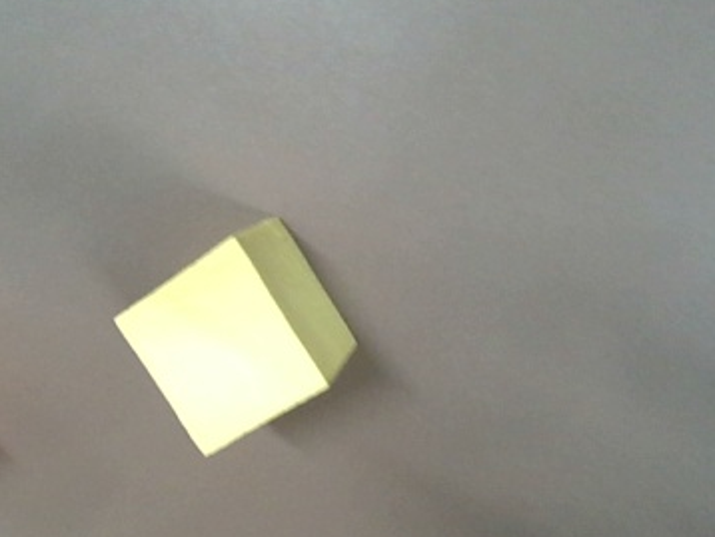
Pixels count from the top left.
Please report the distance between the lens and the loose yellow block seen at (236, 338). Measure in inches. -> 10.9 inches
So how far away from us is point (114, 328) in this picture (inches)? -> 13.8 inches
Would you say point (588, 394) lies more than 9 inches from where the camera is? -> yep
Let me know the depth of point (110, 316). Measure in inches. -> 13.8 inches
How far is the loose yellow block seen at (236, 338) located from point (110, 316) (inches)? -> 4.0 inches
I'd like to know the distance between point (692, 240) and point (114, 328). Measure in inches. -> 9.6 inches
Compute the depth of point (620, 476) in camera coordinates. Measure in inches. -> 12.8 inches
